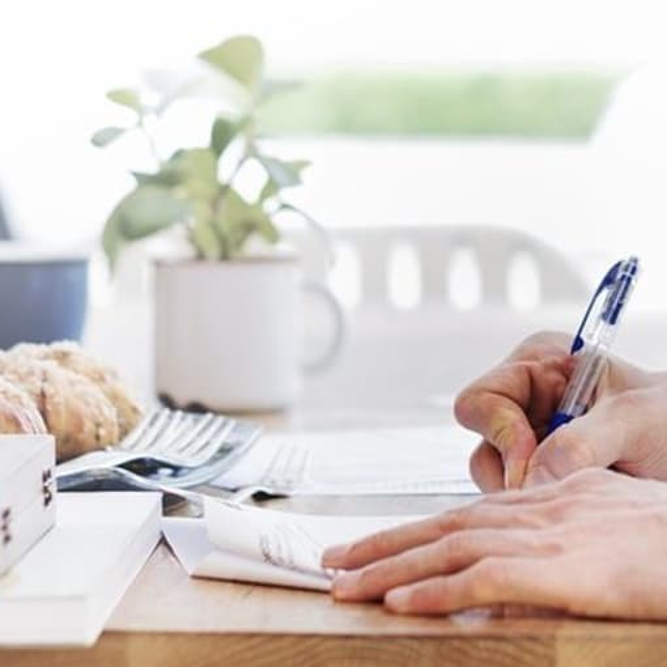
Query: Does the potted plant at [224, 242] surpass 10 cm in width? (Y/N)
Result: Y
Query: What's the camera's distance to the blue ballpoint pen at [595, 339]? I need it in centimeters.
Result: ~106.2 cm
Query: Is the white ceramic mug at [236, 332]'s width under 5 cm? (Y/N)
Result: N
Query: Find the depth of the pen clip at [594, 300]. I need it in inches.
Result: ~41.6 in
